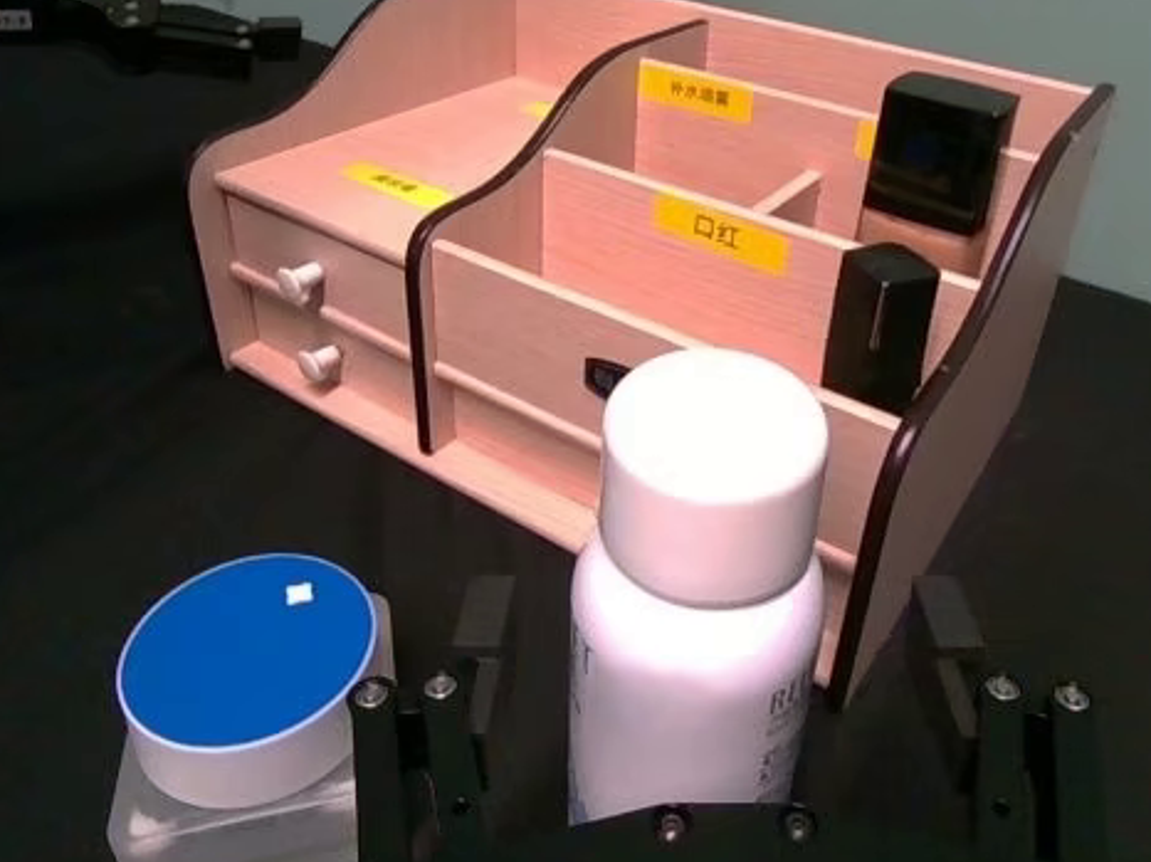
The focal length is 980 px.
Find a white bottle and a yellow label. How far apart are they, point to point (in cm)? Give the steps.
White bottle: at (700, 576), depth: about 14.6 cm
Yellow label: at (715, 230), depth: about 31.6 cm
Offset in the image plane: about 6.5 cm
Depth offset = 31.6 - 14.6 = 17.0 cm
Straight-line distance = sqrt(offset in the image plane^2 + depth offset^2) = sqrt(6.5^2 + 17.0^2) = 18.2 cm
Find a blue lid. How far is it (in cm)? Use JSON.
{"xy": [260, 643], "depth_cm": 21.5}
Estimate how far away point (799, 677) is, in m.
0.161
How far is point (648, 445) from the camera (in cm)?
14.6
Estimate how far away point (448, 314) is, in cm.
32.0
